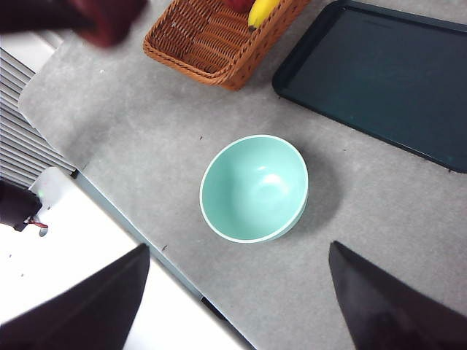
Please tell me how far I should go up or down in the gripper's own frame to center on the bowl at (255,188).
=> down 8.8cm
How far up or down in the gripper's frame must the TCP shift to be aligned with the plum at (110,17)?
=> up 8.8cm
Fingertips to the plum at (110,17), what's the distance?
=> 17.2cm
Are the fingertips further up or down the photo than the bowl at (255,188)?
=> down
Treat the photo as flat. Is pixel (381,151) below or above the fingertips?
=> above
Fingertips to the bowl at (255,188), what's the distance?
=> 27.4cm
